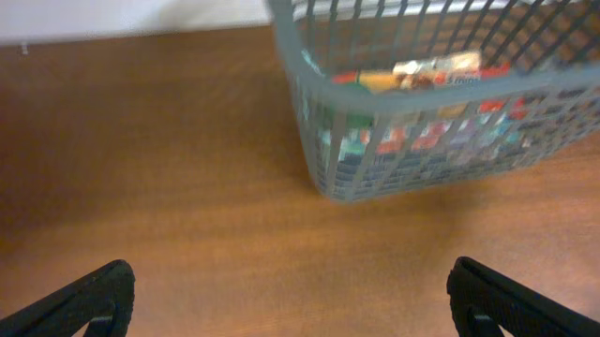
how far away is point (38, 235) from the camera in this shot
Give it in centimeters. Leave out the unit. 41.8
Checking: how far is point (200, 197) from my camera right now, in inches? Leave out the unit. 17.8
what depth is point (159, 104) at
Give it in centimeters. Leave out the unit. 53.8
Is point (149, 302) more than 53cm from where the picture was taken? No
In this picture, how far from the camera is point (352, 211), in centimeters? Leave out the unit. 44.7
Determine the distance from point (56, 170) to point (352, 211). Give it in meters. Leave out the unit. 0.461
